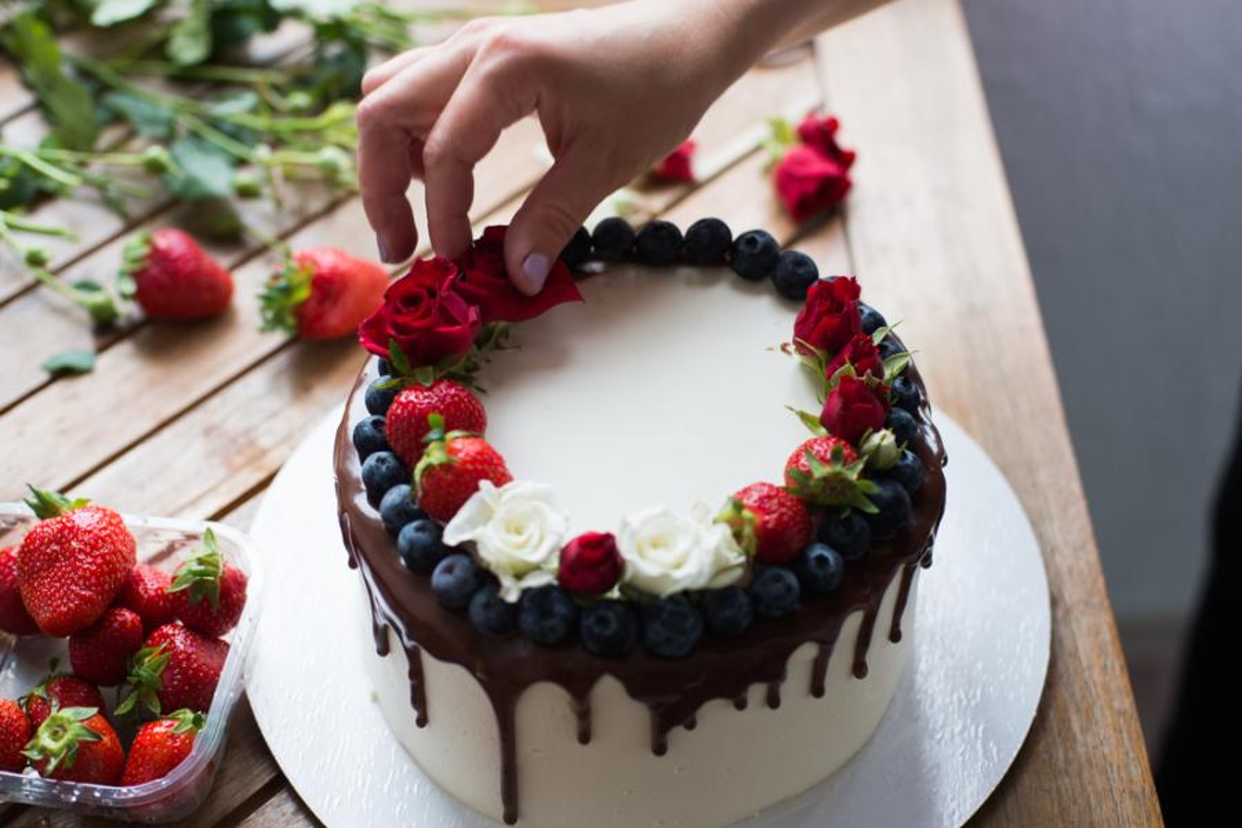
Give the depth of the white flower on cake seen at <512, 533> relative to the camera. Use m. around 0.624 m
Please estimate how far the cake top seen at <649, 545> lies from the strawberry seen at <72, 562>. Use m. around 0.212 m
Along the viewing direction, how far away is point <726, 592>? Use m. around 0.622 m
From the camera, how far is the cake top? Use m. around 0.619 m
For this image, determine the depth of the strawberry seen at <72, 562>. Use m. around 0.697 m
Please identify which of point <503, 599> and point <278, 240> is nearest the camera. point <503, 599>
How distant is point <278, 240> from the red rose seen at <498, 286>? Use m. around 0.227 m
